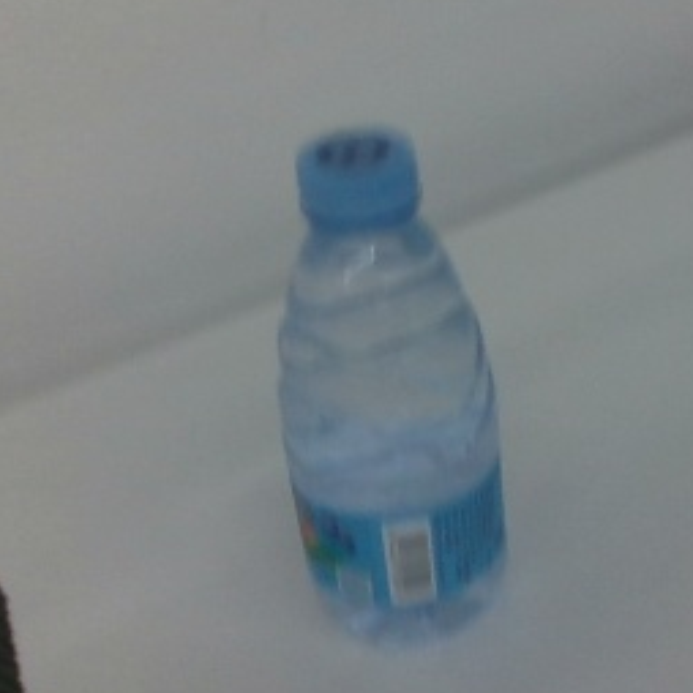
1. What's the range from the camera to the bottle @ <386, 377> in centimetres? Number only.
33.8
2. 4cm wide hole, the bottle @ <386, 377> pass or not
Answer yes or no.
No.
